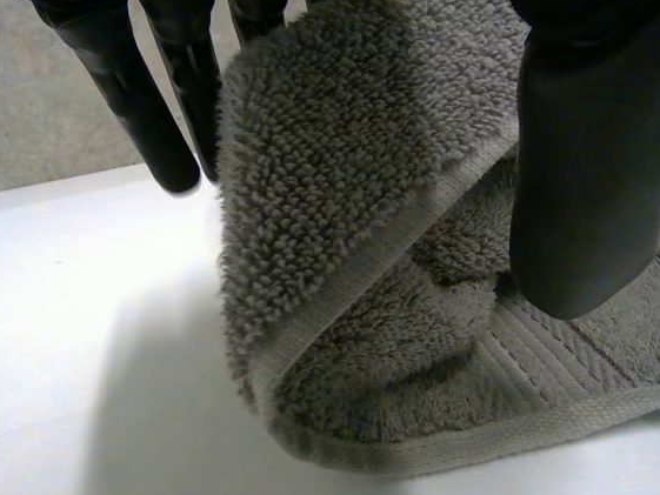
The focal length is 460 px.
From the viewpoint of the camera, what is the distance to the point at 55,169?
0.604m

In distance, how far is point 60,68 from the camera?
56.9cm

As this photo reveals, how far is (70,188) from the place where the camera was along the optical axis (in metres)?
0.573

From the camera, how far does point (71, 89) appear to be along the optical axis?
0.580 meters

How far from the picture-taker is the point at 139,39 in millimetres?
583

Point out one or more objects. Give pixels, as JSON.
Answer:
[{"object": "towel", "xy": [357, 191]}]

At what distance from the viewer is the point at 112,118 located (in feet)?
1.985

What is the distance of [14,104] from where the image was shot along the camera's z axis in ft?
1.861
